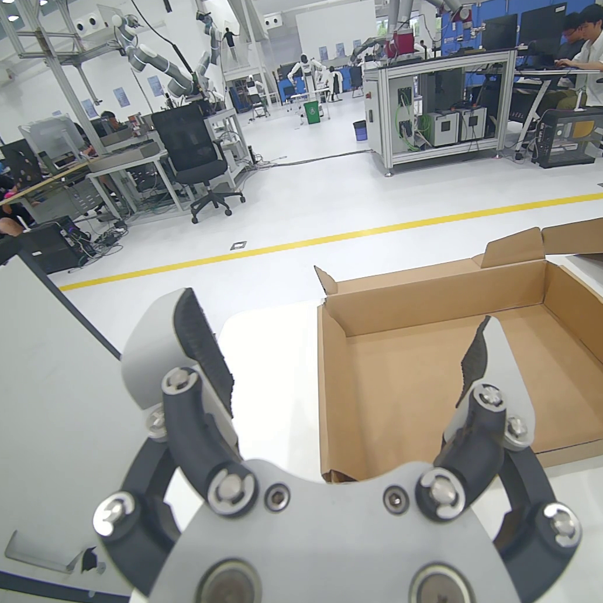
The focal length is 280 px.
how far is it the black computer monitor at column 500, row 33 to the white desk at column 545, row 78 Approximately 72.7 cm
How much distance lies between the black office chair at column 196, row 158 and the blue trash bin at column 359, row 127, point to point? Approximately 267.8 cm
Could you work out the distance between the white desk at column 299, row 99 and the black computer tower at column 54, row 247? Approximately 580.3 cm
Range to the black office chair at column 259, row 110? Approximately 627.5 cm
